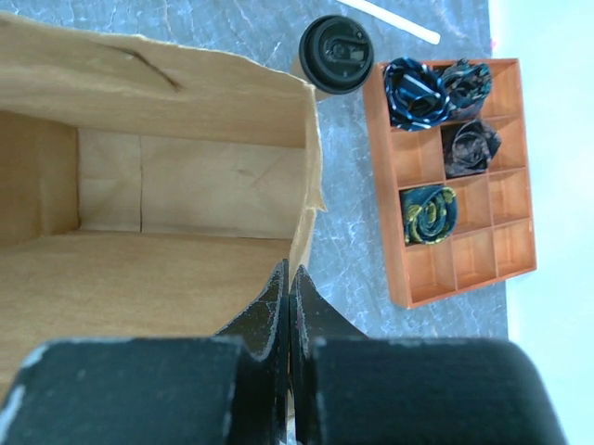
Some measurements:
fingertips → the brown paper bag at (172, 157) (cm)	30.6
